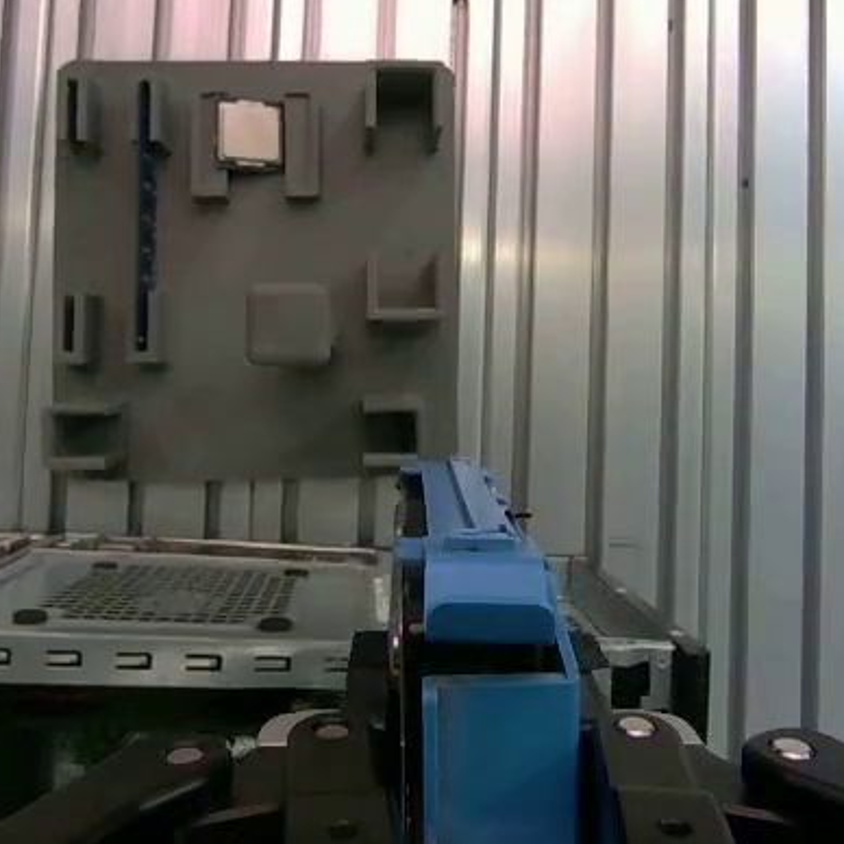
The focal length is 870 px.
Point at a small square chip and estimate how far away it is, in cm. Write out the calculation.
Position in the image: (246, 129)
Edge pixels: (249, 101), (249, 168)
Apparent size = 168 - 101 = 67 px
True size ~ 3.5 cm
Distance from the camera = focal length * true size / apparent size = 870 * 3.5 / 67 = 45.4 cm
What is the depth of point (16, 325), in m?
0.447
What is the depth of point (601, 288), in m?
0.468
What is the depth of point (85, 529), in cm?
44.1
